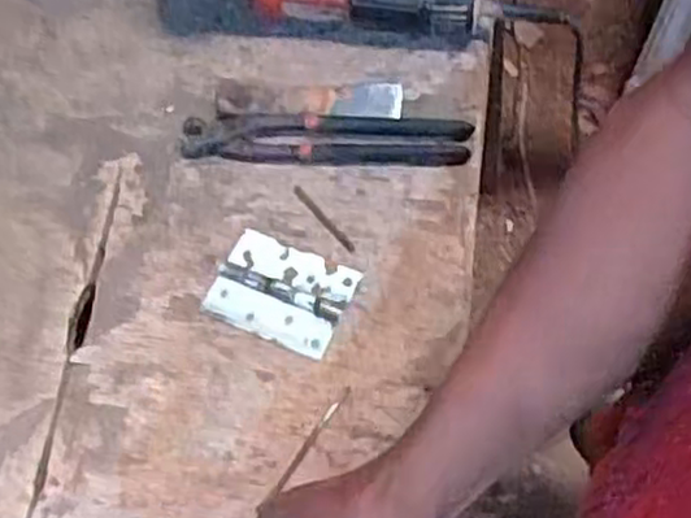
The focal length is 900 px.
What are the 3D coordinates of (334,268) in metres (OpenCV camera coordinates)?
(-0.007, 0.006, 0.659)

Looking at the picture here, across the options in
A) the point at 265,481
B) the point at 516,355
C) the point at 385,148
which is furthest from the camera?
the point at 385,148

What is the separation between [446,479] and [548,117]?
3.009 feet

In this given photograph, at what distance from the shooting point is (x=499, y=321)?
0.405 metres

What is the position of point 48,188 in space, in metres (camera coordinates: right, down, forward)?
(-0.228, -0.056, 0.731)

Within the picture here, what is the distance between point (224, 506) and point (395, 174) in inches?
10.42

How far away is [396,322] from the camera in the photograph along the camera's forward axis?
2.094 feet

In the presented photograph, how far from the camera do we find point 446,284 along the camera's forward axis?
0.646 m

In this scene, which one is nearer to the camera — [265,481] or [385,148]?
[265,481]

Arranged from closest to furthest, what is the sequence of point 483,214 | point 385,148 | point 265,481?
point 265,481
point 385,148
point 483,214

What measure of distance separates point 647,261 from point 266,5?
0.447 m

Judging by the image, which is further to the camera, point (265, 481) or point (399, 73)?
point (399, 73)

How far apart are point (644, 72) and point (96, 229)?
0.838 m

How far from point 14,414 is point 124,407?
0.076 m

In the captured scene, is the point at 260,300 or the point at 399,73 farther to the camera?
the point at 399,73

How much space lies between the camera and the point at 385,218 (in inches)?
26.54

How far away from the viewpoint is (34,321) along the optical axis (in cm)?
67.9

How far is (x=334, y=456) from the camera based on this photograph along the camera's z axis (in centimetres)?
60.8

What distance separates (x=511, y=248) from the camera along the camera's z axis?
126.4 centimetres

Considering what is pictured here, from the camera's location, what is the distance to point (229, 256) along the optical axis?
0.681 m

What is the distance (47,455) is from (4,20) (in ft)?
1.211

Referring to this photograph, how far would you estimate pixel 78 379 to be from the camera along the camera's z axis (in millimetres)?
656

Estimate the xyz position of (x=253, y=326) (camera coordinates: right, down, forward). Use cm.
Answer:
(-6.3, 4.7, 65.4)
